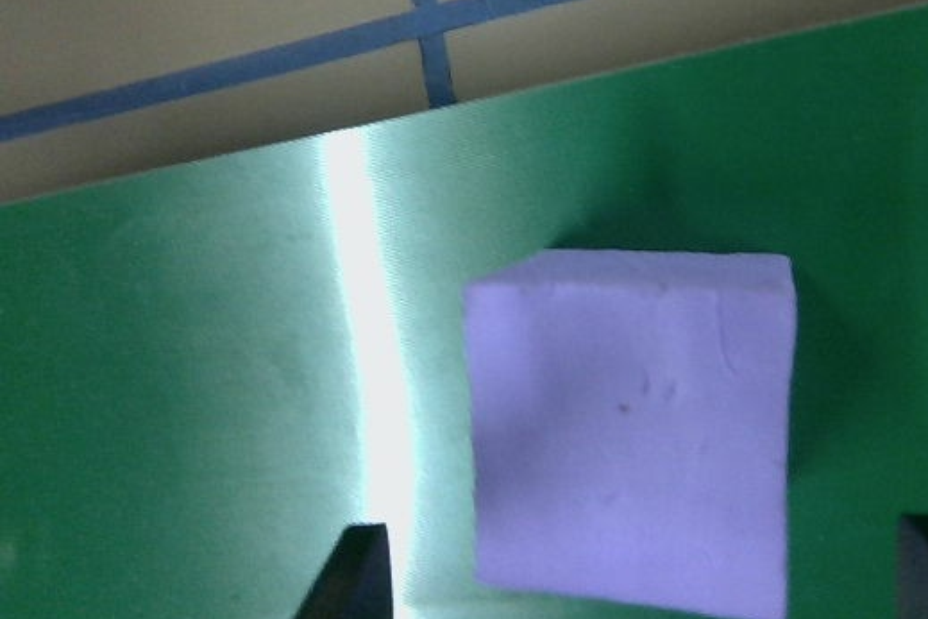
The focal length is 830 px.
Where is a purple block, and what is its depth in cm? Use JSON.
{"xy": [630, 428], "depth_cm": 15.7}
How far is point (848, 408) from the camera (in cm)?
19.6
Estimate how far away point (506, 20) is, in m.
0.281
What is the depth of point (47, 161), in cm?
32.5
